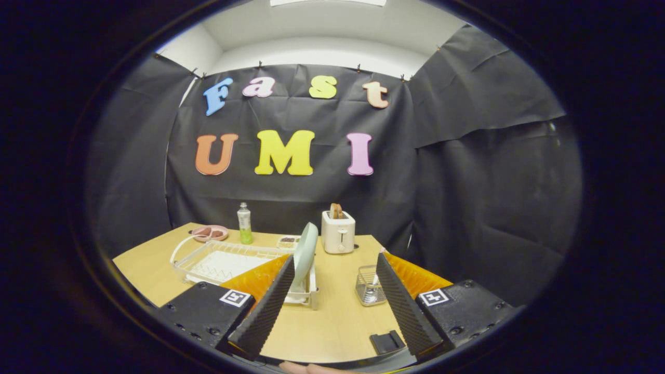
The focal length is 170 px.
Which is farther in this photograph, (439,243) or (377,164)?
(377,164)

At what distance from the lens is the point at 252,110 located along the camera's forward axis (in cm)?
83.0

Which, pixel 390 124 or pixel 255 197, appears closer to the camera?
pixel 255 197

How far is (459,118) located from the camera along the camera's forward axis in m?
0.584

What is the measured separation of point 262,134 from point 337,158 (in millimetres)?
486

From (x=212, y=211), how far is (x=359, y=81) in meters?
1.436

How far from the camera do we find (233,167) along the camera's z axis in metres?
0.838

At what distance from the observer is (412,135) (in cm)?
104.8

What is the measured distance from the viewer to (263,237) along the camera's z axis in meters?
0.743

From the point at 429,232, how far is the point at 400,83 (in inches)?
51.74

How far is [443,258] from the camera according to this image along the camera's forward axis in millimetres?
674

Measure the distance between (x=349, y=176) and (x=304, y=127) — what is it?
0.435m

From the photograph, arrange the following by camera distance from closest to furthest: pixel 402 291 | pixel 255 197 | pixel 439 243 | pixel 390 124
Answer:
pixel 402 291, pixel 439 243, pixel 255 197, pixel 390 124

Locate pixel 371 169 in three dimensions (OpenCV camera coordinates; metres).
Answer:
(0.212, -0.158, 1.010)

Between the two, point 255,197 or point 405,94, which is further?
point 405,94

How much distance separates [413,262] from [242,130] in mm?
1459

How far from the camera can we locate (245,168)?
858 millimetres

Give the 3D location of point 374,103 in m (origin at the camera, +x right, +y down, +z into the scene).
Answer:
(0.258, -0.705, 0.991)

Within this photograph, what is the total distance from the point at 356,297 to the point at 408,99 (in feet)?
4.693

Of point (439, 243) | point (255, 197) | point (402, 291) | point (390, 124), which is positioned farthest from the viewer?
point (390, 124)

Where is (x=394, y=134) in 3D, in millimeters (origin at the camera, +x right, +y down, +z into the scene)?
(389, -446, 1032)

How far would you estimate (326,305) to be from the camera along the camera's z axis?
1.054 feet

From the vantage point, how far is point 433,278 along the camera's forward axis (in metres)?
0.087
